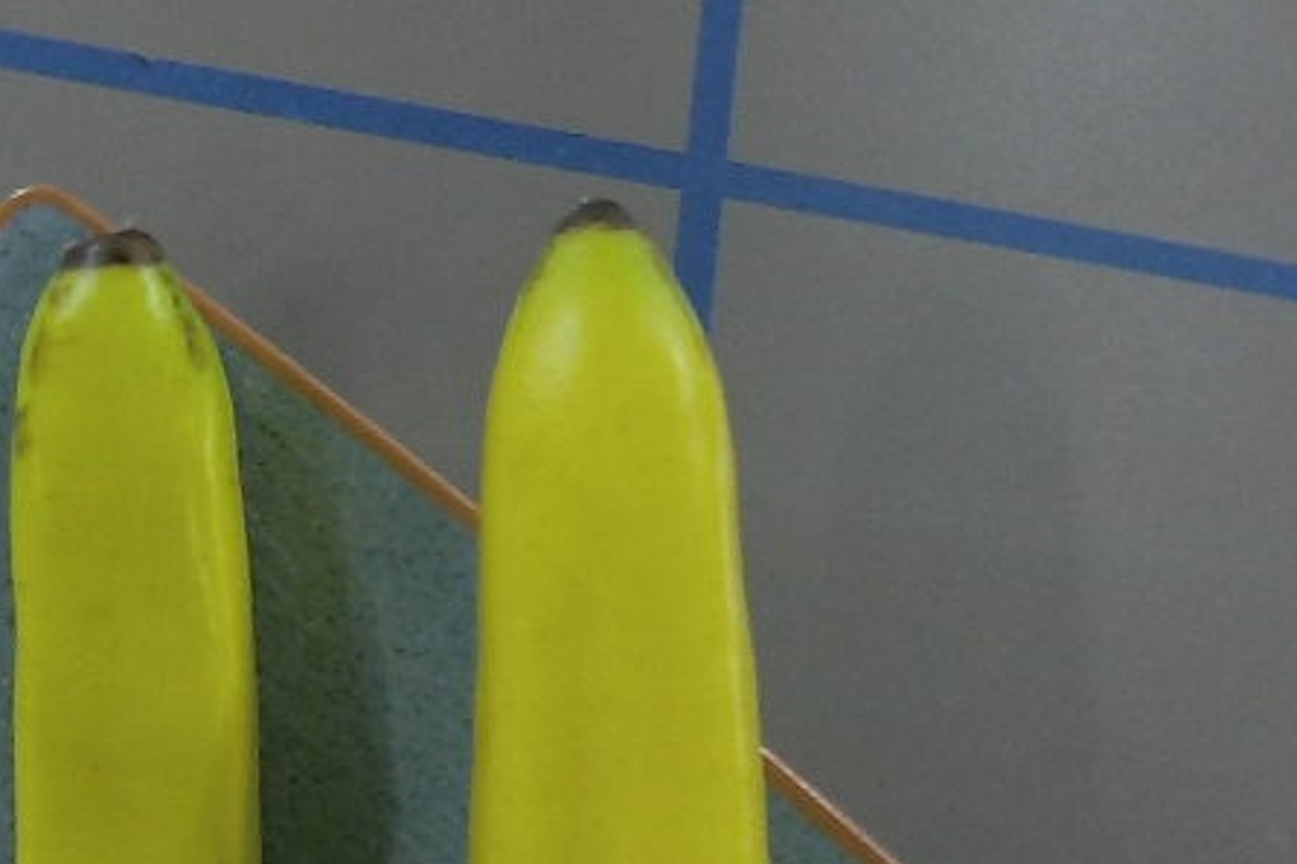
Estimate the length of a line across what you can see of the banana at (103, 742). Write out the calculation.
True span ≈ 3.5 cm
Edges: (17, 743), (255, 741)
Apparent span = √((255 − 17)² + (743 − 741)²) = 238 px
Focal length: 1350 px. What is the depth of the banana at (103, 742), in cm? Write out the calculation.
Depth = focal length × true span / apparent span = 1350 × 3.5 / 238 = 19.9 cm
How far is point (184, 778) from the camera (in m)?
0.20
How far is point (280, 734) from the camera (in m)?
0.23
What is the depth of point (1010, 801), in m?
0.30
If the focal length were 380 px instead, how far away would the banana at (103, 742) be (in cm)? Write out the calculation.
Depth = focal length × true span / apparent span = 380 × 3.5 / 238 = 5.6 cm
